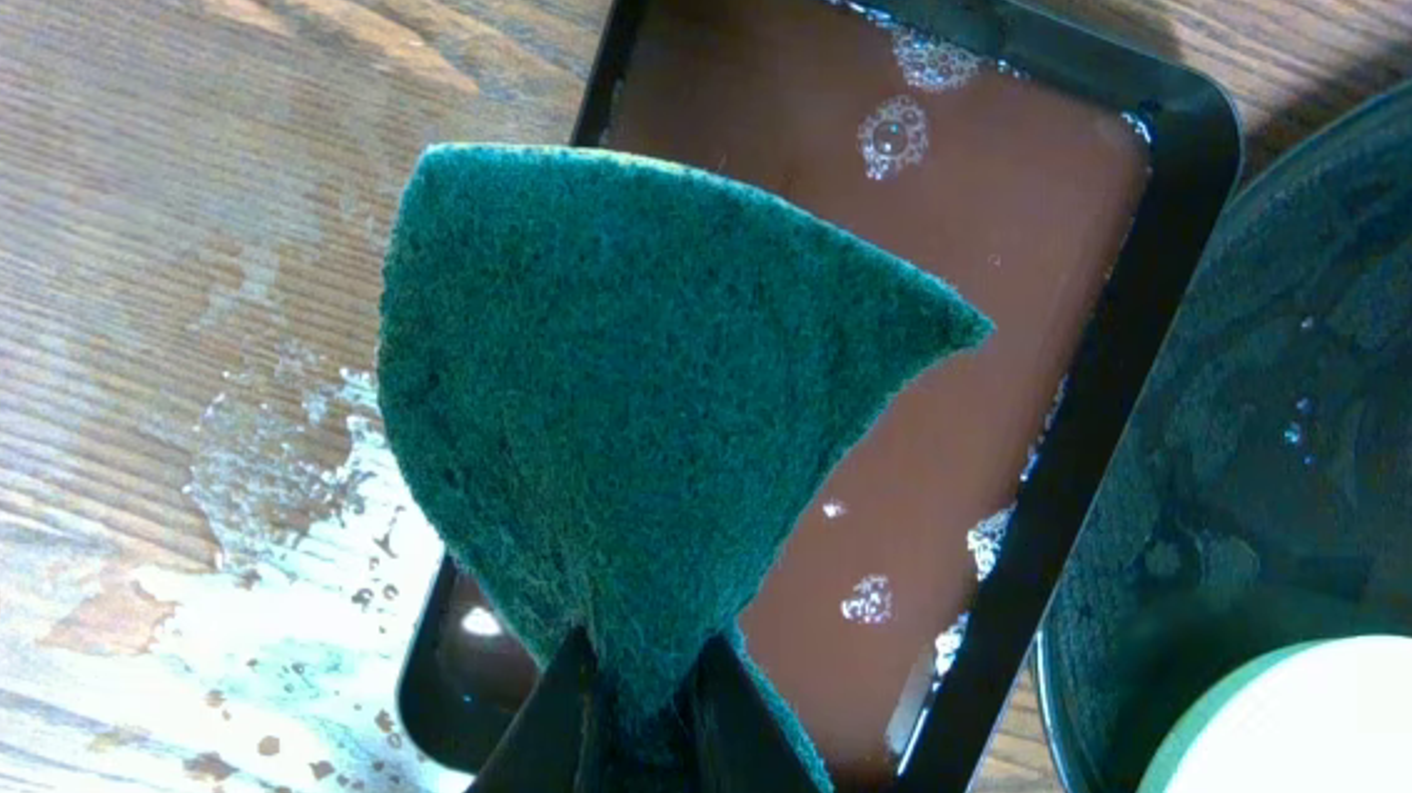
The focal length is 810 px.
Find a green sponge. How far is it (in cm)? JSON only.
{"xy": [652, 345], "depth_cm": 8.7}
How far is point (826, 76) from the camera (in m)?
0.255
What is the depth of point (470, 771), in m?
0.256
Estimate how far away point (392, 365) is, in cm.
9.8
